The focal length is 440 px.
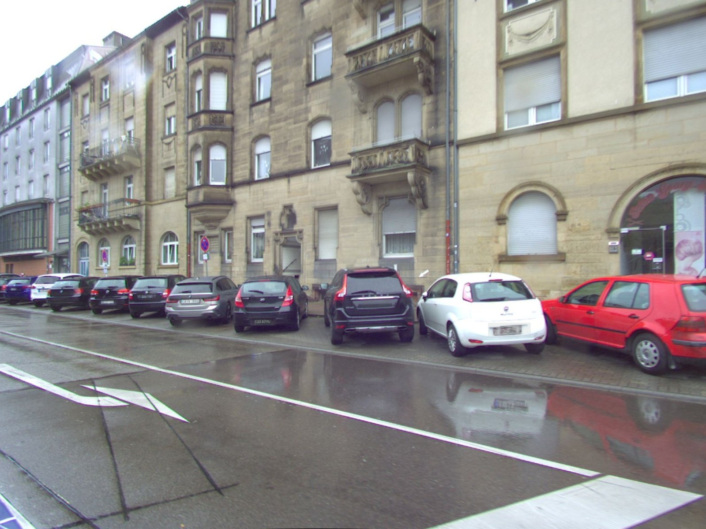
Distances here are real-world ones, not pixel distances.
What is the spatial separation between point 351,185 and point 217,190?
8392 mm

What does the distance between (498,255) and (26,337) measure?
43.1 feet

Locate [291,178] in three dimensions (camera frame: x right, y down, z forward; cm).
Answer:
(-266, -361, 1886)

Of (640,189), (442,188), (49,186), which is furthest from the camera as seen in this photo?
(49,186)

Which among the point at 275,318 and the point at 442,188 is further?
the point at 442,188

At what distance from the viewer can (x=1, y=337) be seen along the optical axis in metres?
10.1

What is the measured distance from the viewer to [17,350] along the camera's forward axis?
328 inches

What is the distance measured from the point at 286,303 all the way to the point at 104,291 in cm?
935

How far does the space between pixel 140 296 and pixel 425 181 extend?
34.7 feet

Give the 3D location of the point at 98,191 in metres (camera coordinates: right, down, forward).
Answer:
(-17.28, -4.79, 28.69)

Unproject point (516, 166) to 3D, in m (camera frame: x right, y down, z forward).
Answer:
(4.84, -2.84, 13.56)

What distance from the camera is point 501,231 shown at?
13754 mm

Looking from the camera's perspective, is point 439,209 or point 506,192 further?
point 439,209

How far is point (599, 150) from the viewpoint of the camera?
1241 cm

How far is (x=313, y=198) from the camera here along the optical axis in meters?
18.1

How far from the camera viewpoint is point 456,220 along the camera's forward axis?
14568mm

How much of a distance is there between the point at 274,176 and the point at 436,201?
26.5 ft

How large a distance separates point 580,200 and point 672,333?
6726 mm

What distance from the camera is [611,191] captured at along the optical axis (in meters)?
12.2

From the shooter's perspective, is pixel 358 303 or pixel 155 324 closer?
pixel 358 303

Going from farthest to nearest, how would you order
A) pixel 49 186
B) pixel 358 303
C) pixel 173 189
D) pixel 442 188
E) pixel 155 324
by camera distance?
pixel 49 186 → pixel 173 189 → pixel 442 188 → pixel 155 324 → pixel 358 303

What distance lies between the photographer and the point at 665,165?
1151 centimetres

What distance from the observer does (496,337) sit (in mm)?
7835
